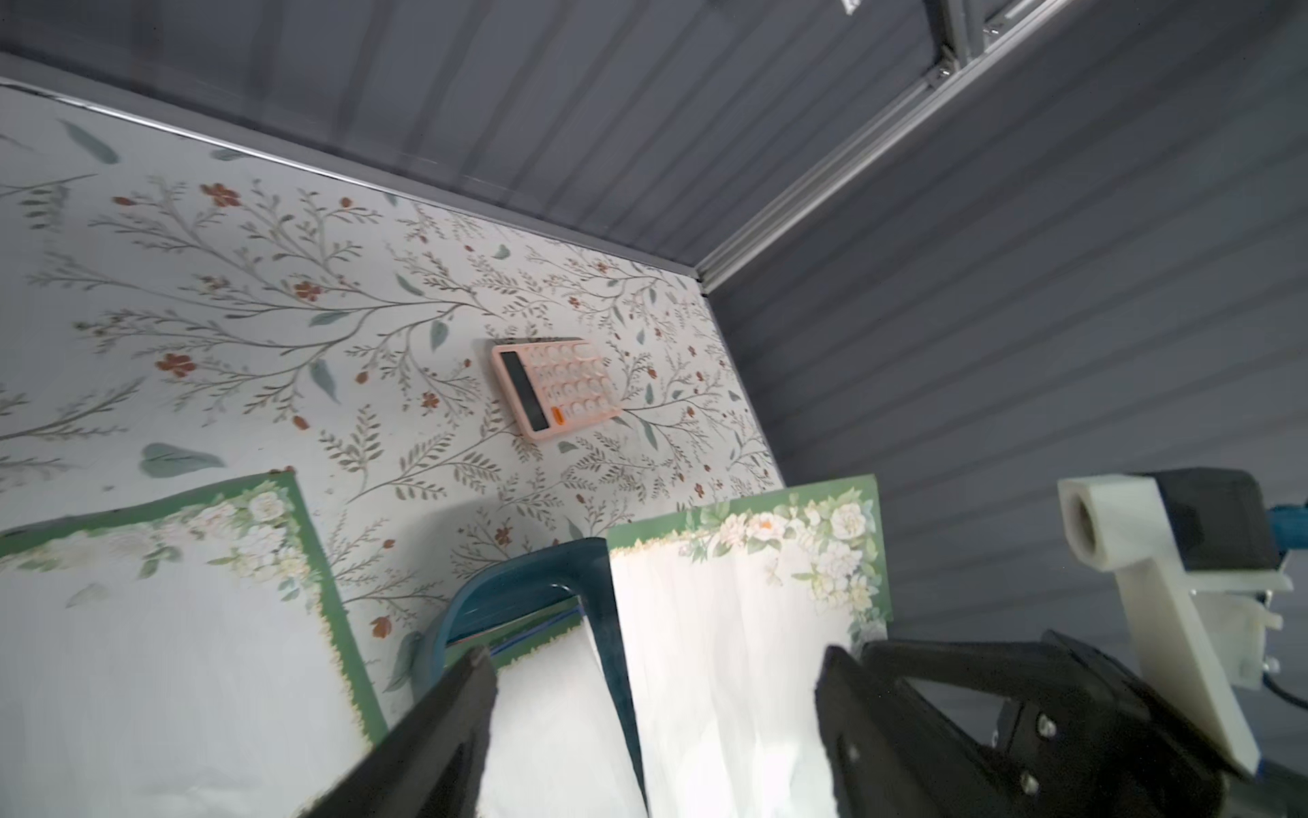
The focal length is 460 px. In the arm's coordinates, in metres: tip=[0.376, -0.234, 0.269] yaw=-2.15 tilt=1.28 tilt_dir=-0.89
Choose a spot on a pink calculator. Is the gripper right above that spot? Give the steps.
Pink calculator: at (556, 382)
Where the gripper would land: (313, 750)
Gap right in the picture ≈ 0.089 m
Gap up in the picture ≈ 0.273 m
Picture right, in the arm's axes = (cos(yaw), sin(yaw)) = (cos(-2.15), sin(-2.15)) = (-0.547, -0.837)
Picture up, in the arm's axes = (-sin(yaw), cos(yaw)) = (0.837, -0.547)
Move = gap right × picture right + gap up × picture up = 0.089 × (-0.547, -0.837) + 0.273 × (0.837, -0.547) = (0.180, -0.224) m
Goal = tip + move = (0.376, -0.234) + (0.180, -0.224) = (0.556, -0.458) m
Distance to move = √(0.180² + (-0.224)²) = 0.287 m
Lined up (within 0.02 m)? 0.287 ≥ 0.02, so no
